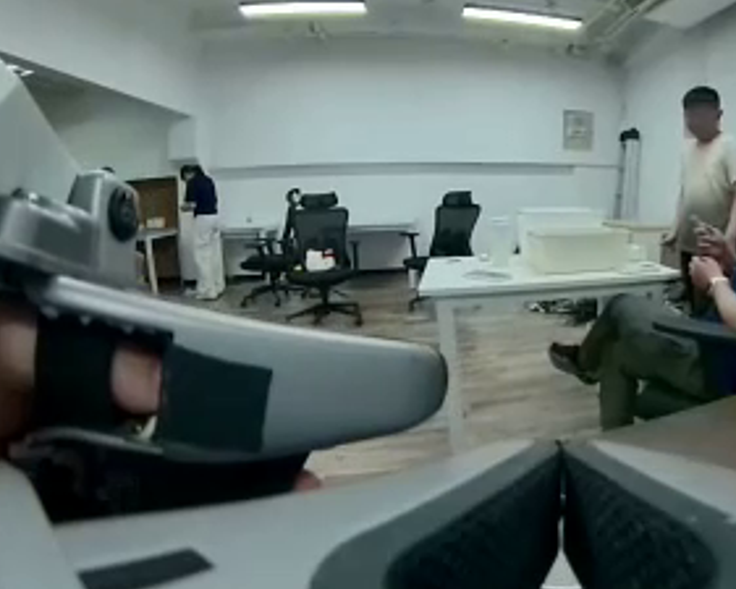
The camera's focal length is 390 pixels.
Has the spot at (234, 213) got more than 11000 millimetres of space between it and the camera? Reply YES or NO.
NO
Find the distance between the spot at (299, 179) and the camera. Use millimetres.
The camera is 5078 millimetres from the spot at (299, 179).
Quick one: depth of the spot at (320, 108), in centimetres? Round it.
Close to 484 centimetres.
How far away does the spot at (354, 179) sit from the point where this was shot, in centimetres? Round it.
I'd say 498 centimetres.
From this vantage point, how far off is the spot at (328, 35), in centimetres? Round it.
The camera is 452 centimetres from the spot at (328, 35).
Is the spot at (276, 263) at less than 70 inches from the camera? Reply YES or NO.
NO
